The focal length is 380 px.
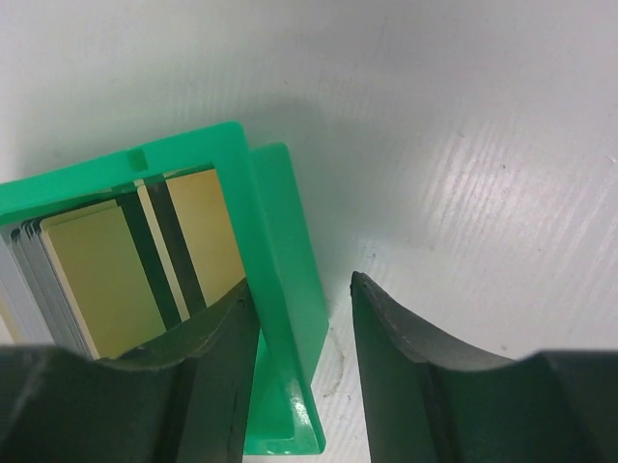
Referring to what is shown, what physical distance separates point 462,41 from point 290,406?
15.9 centimetres

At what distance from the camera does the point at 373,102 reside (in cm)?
16.8

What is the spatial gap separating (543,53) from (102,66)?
20.3cm

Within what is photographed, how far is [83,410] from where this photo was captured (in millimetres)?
39

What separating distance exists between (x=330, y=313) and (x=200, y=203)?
0.298ft

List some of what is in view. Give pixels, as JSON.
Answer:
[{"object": "green bin", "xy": [275, 241]}]

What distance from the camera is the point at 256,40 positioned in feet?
0.56

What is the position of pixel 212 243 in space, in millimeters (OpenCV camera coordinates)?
(-46, 5, 173)

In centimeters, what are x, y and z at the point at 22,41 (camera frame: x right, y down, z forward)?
(-15.1, -9.8, 19.2)

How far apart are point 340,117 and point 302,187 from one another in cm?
3.8

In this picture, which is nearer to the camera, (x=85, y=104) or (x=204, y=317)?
(x=204, y=317)

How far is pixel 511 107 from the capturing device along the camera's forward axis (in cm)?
15.8

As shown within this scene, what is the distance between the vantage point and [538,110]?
0.16m

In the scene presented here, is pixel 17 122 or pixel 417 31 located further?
pixel 17 122

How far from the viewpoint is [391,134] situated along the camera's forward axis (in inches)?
6.73

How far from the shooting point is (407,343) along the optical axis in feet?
0.26

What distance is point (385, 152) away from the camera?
174 mm

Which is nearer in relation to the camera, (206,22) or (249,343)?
(249,343)
